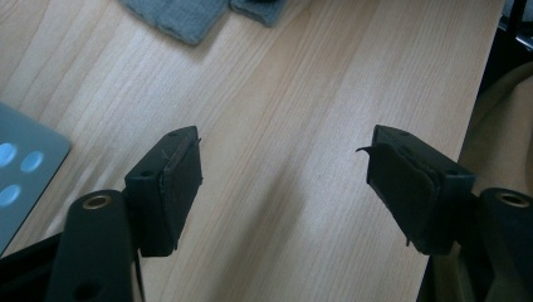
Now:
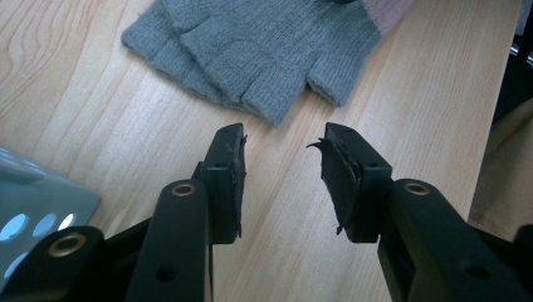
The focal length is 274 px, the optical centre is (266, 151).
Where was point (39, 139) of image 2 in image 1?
[7, 82]
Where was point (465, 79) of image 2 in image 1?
[456, 35]
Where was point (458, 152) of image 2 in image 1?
[446, 108]
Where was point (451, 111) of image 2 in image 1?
[441, 66]
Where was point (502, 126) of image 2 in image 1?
[493, 90]
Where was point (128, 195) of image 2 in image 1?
[102, 142]
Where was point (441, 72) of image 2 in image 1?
[432, 27]
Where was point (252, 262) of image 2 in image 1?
[230, 211]
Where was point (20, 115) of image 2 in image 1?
out of view
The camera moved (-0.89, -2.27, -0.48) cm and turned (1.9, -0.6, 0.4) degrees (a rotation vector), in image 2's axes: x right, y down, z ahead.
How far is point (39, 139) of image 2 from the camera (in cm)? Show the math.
In image 1: (7, 82)
Lens distortion: small
With the camera's turn undone = (7, 82) rotated by (-1.9, 0.6, -0.4) degrees = (14, 94)
Shift in y = 94 - 139 = -45 px
Pixels from centre = 94 - 151 = -57 px
Depth = (focal length · move down - pixels from centre · move ahead) / shift = (274 · (-2.27) - (-57) · (-0.48)) / (-45) = (-621.98 - 27.36) / (-45) = -649.34 / (-45) = 14.4 cm
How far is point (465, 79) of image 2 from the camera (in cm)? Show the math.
In image 1: (456, 35)
Lens distortion: small
With the camera's turn undone = (456, 35) rotated by (-1.9, 0.6, -0.4) degrees = (457, 43)
Shift in y = 43 - 79 = -36 px
Pixels from centre = 43 - 151 = -108 px
Depth = (focal length · move down - pixels from centre · move ahead) / shift = (274 · (-2.27) - (-108) · (-0.48)) / (-36) = (-621.98 - 51.84) / (-36) = -673.82 / (-36) = 18.7 cm
